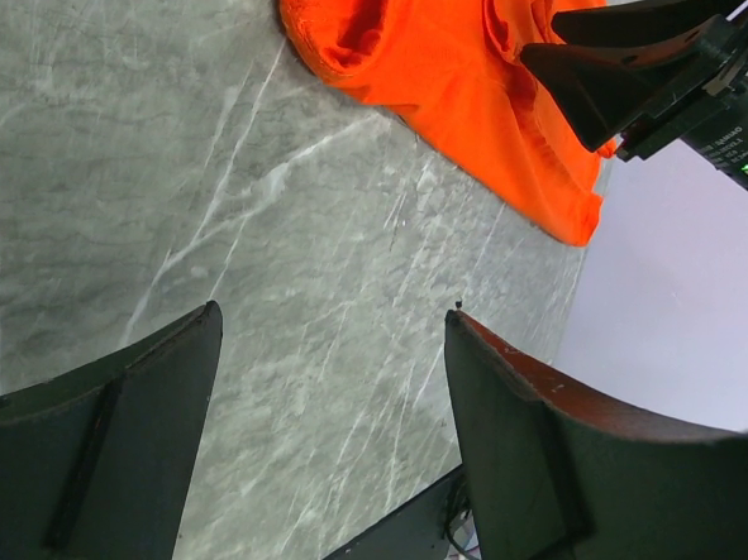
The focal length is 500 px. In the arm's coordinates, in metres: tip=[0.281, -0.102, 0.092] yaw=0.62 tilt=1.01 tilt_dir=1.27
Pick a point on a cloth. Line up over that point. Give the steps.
Cloth: pixel (419, 34)
Going straight down, the gripper lands at: (173, 258)
Gap right in the picture ≈ 0.153 m
Gap up in the picture ≈ 0.092 m
Picture right, in the arm's axes = (cos(yaw), sin(yaw)) = (cos(0.62), sin(0.62)) = (0.814, 0.581)
Picture up, in the arm's axes = (-sin(yaw), cos(yaw)) = (-0.581, 0.814)
Move = gap right × picture right + gap up × picture up = 0.153 × (0.814, 0.581) + 0.092 × (-0.581, 0.814) = (0.071, 0.164) m
Target = tip + move = (0.281, -0.102) + (0.071, 0.164) = (0.352, 0.062) m
Length of the move = √(0.071² + 0.164²) = 0.179 m
Lined up before moving (within 0.02 m)? 0.179 ≥ 0.02, so no
